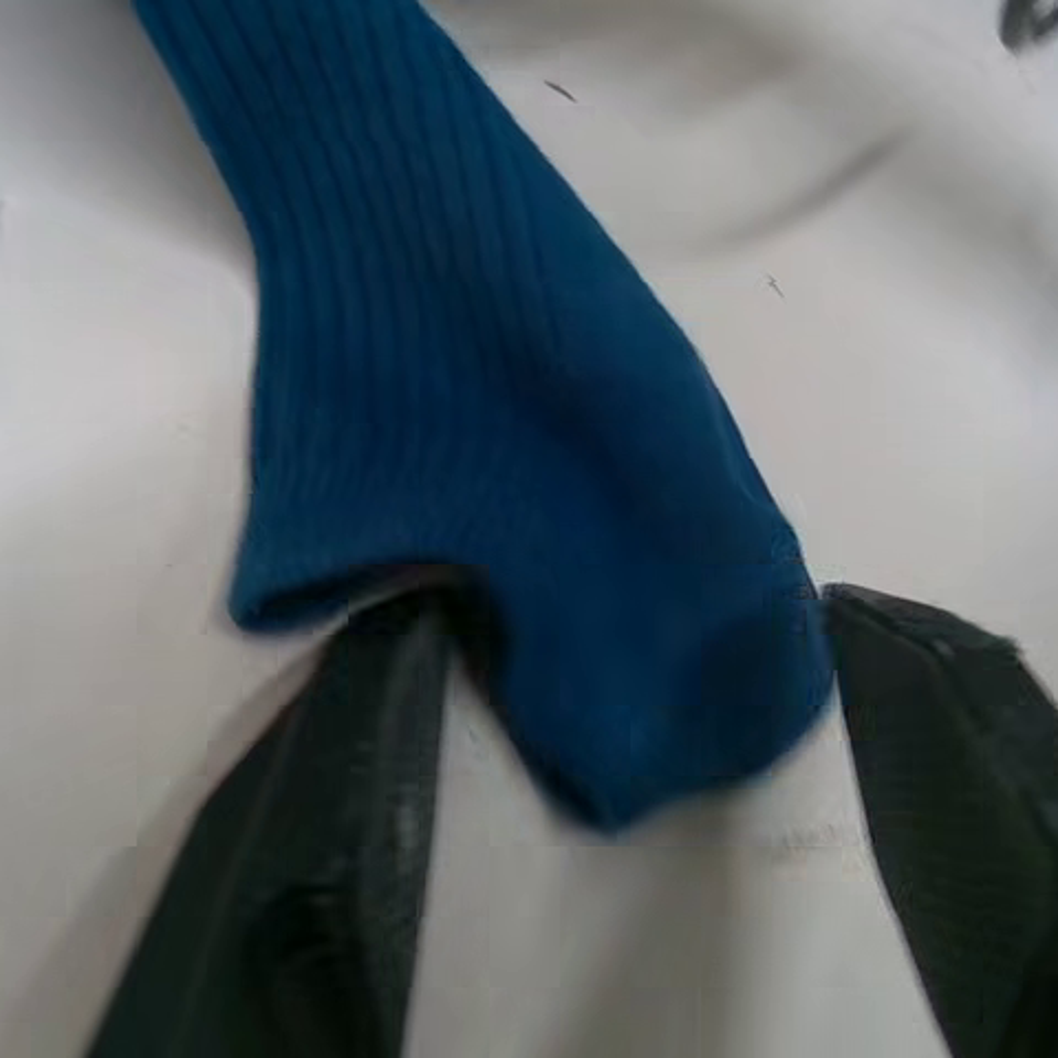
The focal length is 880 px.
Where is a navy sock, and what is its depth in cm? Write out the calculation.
Location: (483, 402)
Opposite edges: (253, 488), (641, 284)
Apparent size = √((641 - 253)² + (488 - 284)²) = 438 px
True size ≈ 5.6 cm
Depth = focal length · true size / apparent size = 880 · 5.6 / 438 = 11.3 cm
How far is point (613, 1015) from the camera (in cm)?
9.0
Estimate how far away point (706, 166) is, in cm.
18.7
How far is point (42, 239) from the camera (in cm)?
10.4
